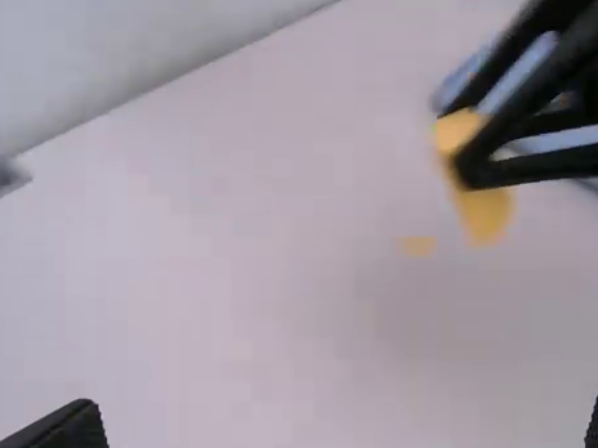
[INFO] point [398, 258] depth: 37.7 cm
[INFO] depth at the block at [481, 204]: 19.5 cm
[INFO] point [460, 23] minus point [39, 281] depth: 37.0 cm
